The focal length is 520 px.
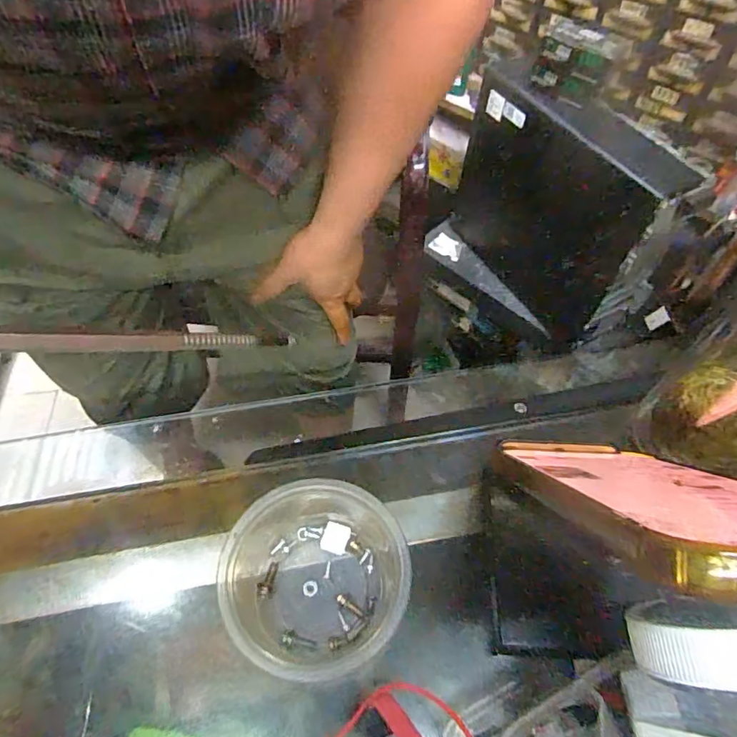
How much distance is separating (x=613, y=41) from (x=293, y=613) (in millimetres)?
681

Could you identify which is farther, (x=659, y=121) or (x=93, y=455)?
(x=93, y=455)

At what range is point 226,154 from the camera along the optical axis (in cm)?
45.2

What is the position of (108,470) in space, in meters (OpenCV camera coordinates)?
(-0.437, 0.172, 0.864)

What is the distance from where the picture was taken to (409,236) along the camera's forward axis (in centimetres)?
95.5

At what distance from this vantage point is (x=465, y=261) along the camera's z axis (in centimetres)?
88.6

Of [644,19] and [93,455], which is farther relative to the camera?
[93,455]

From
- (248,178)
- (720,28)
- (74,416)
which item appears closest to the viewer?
(248,178)

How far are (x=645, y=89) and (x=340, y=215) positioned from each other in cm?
56.9

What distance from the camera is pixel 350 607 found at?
0.237m

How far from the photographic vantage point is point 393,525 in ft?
0.732

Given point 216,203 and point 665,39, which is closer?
point 216,203

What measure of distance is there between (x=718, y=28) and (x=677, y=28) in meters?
0.049

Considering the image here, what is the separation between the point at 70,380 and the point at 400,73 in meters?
0.561

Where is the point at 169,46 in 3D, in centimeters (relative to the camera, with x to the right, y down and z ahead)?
(-9.5, -15.3, 24.5)

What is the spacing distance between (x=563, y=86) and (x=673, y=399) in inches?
15.84

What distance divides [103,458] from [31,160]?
1.986 feet

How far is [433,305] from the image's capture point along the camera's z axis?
99.6 centimetres

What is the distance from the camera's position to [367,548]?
25.2 centimetres

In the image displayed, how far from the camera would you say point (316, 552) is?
0.252 m

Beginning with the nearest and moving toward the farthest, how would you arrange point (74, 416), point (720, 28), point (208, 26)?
1. point (208, 26)
2. point (720, 28)
3. point (74, 416)

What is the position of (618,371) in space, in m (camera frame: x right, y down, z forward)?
(0.364, 0.005, 0.752)

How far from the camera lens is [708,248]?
0.579 metres
